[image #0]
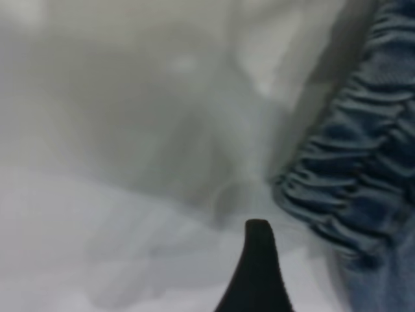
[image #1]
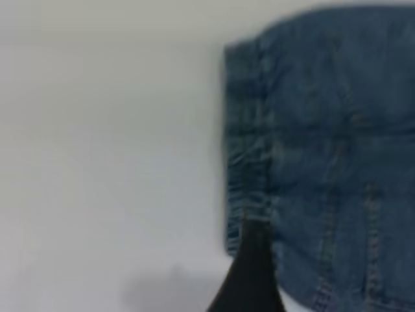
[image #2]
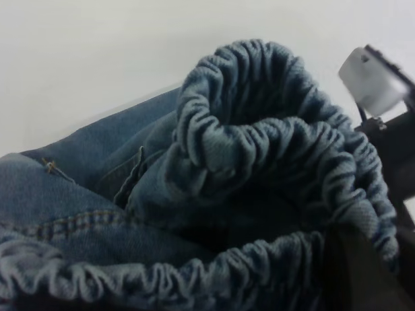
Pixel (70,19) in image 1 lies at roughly 472 mm from the camera.
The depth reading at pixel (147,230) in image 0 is 117 mm.
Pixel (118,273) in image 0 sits 120 mm from the camera.
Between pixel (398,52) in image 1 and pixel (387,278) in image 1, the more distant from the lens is pixel (398,52) in image 1.
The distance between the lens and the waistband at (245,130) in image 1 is 418 mm.
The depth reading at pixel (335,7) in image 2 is 549 mm.
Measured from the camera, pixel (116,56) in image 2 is 396 mm away.
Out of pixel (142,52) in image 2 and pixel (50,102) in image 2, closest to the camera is pixel (50,102) in image 2.
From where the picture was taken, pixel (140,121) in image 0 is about 103 mm away.
